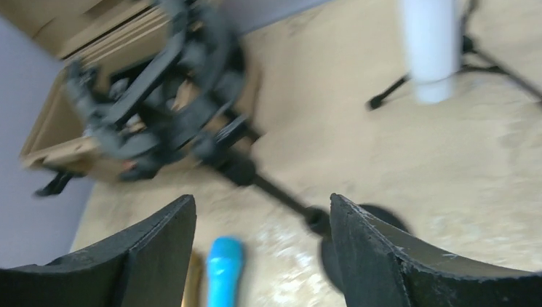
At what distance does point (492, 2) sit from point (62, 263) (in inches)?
20.88

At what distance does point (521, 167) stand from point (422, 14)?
228mm

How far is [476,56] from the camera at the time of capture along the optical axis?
0.40m

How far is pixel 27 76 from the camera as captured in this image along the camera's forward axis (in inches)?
28.04

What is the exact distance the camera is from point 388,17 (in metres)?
0.50

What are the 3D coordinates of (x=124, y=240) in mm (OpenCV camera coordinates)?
(-41, 25, 87)

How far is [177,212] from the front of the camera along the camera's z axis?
0.373ft

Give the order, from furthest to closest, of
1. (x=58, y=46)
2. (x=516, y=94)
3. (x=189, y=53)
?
(x=58, y=46) → (x=516, y=94) → (x=189, y=53)

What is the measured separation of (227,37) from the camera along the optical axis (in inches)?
6.19

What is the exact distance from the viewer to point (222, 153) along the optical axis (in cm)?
16.0

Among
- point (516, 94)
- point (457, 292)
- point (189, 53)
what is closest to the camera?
point (457, 292)

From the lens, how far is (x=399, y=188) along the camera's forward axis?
0.38 m

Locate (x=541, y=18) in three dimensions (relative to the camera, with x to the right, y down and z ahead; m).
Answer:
(0.315, -0.157, 0.376)

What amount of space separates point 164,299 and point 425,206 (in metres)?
0.33

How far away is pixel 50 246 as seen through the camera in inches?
27.69

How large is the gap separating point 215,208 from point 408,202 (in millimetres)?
292

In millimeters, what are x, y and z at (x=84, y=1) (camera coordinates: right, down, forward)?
(-335, -272, 561)

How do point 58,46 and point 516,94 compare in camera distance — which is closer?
point 516,94

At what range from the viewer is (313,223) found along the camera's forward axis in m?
0.25

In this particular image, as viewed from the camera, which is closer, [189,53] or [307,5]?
[189,53]

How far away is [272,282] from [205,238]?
0.471 feet

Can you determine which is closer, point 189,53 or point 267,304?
point 189,53

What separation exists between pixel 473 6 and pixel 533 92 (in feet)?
0.52
